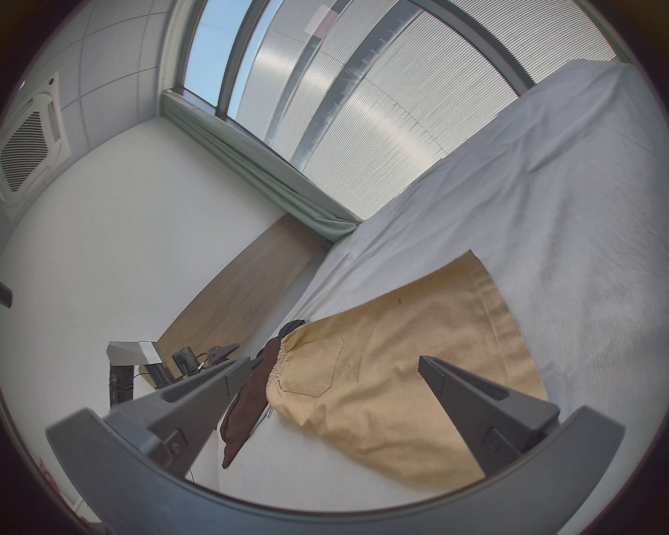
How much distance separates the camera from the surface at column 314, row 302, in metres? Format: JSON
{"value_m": 0.737}
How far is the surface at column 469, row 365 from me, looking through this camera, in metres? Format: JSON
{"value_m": 0.128}
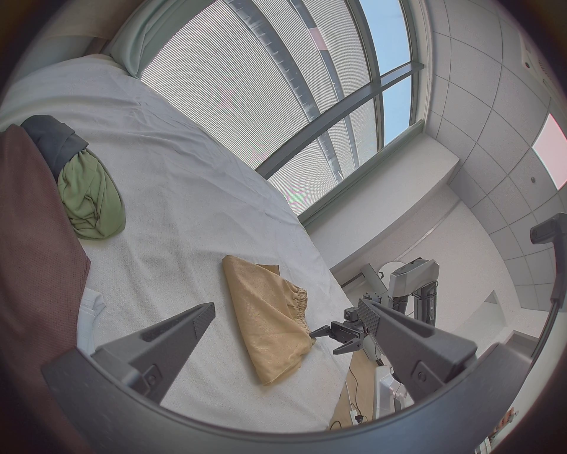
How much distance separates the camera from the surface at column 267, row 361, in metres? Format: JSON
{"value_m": 0.195}
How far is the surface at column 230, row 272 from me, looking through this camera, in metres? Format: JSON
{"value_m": 0.278}
